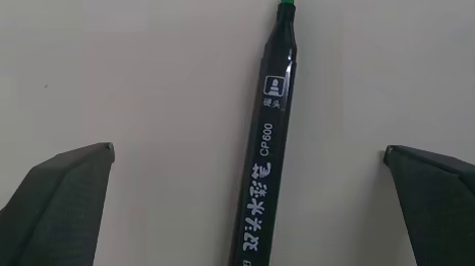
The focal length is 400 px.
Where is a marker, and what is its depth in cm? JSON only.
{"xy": [257, 216], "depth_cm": 10.3}
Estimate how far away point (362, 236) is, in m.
0.110
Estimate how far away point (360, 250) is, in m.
0.109
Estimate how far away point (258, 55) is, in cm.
11.9
